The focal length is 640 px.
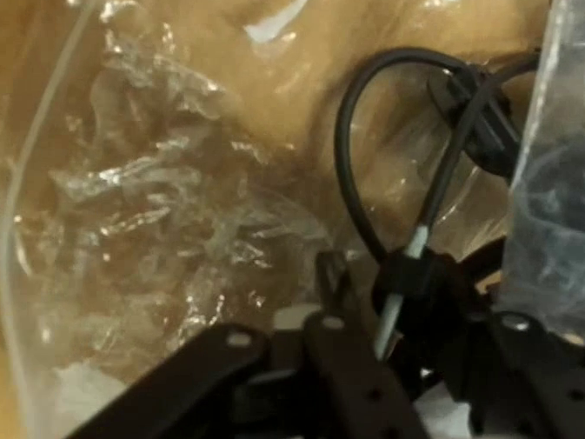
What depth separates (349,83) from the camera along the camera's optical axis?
187mm

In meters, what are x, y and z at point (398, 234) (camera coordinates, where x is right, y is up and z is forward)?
(0.034, -0.005, 0.206)

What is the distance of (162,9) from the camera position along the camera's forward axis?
0.525 feet

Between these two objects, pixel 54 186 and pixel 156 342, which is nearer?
pixel 54 186

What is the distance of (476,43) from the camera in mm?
199

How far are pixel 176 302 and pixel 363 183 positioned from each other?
68 millimetres

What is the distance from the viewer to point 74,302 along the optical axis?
175mm

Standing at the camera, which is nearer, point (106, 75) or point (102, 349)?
point (106, 75)

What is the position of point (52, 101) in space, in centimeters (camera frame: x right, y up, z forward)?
(-5.9, 2.9, 15.6)

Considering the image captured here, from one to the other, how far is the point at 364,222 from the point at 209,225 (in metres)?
0.046

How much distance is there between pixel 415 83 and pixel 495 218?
0.056 metres

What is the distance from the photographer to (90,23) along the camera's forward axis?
154 mm

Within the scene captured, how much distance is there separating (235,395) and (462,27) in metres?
0.137

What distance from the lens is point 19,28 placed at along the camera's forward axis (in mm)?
148

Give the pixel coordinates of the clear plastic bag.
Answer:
(139, 213)

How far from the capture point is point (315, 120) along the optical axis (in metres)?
0.187

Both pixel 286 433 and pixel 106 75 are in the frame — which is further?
pixel 106 75

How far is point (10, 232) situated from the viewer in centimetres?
16.2
